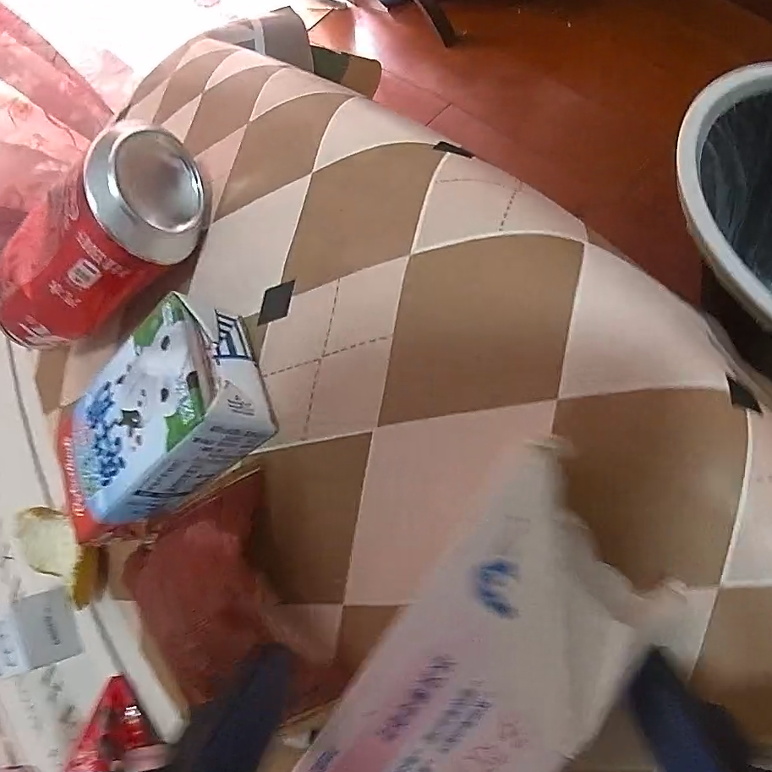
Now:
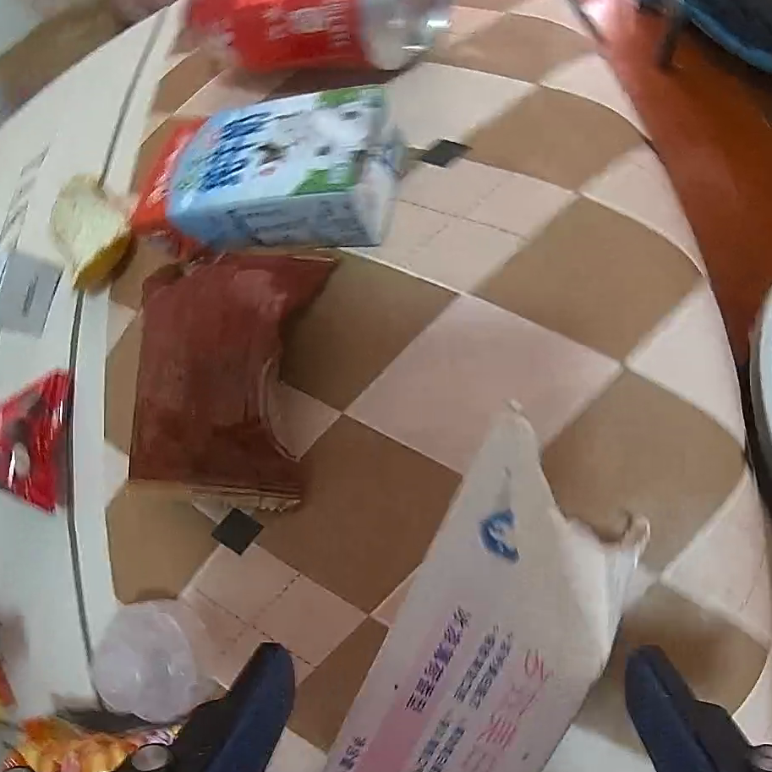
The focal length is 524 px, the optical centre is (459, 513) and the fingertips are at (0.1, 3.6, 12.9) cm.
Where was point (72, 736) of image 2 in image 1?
out of view
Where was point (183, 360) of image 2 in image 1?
[186, 626]
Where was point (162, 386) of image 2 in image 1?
[184, 654]
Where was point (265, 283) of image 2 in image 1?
[212, 527]
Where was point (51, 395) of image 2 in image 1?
[116, 701]
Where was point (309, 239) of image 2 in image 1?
[220, 467]
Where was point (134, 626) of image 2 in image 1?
out of view
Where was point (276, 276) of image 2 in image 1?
[218, 515]
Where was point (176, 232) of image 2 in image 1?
[117, 526]
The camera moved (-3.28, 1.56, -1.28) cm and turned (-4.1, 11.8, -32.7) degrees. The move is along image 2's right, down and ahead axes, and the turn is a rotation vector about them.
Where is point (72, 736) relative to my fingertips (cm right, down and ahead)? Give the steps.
Match in image 1: out of view, so can't triangulate
Depth: about 13.6 cm
Right of the camera: about -13.9 cm
Down from the camera: about 8.0 cm
From the fingertips = (right, down, depth) - fingertips = (-13.9, 8.0, 13.6) - (0.1, 3.6, 12.9) = (-14.0, 4.4, 0.7) cm
Would the fingertips close on that exact spot? no
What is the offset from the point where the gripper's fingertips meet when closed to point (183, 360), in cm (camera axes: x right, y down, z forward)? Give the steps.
Match in image 1: (186, 626)
Lens distortion: significant, but it mostly cancels in the depth
Without the rotation = (186, 626) rotated by (4.1, -11.8, 32.7) degrees = (25, 381)
Disparity in x = 25 - 183 = -158 px
Pixels from centre = 25 - 459 = -434 px
Depth = (focal length * move right - pixels from centre * move ahead) / disparity = (524 * (-3.28) - (-434) * (-1.28)) / (-158) = (-1718.72 - 555.52) / (-158) = -2274.24 / (-158) = 14.4 cm
Right of the camera: about -8.8 cm
Down from the camera: about -4.8 cm
From the fingertips = (right, down, depth) - fingertips = (-8.8, -4.8, 14.4) - (0.1, 3.6, 12.9) = (-8.9, -8.4, 1.5) cm
Would the fingertips close on that exact spot? no
